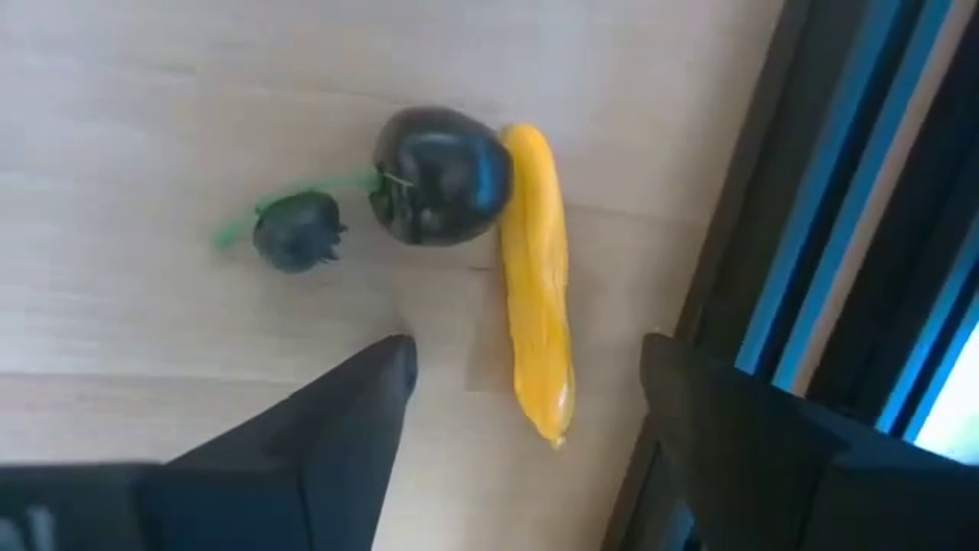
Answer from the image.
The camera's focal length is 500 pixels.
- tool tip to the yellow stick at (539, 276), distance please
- The fingertips are 1.9 cm from the yellow stick at (539, 276).
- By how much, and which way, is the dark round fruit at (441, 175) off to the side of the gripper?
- 1.9 cm to the left.
